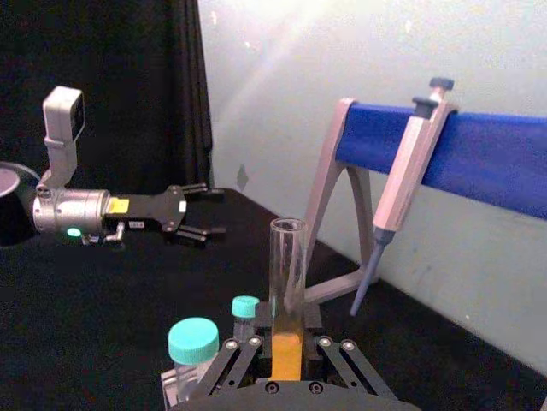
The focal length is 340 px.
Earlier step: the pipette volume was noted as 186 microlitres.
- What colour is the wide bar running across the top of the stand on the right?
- Blue
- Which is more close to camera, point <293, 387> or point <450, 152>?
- Between point <293, 387> and point <450, 152>, the lens is nearest to point <293, 387>.
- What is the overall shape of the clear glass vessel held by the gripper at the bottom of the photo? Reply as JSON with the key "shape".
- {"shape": "cylinder"}
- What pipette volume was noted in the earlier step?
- The pipette volume noted was 186 microlitres.
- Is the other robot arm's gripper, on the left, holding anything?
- No, it's empty.
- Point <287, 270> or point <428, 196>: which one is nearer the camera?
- Of the two, point <287, 270> and point <428, 196>, the one nearest the camera is point <287, 270>.
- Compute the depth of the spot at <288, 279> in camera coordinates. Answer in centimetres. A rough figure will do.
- The depth of the spot at <288, 279> is 14 cm.
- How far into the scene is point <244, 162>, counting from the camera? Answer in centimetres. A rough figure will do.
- Relative to the camera, point <244, 162> sits at a depth of 88 cm.
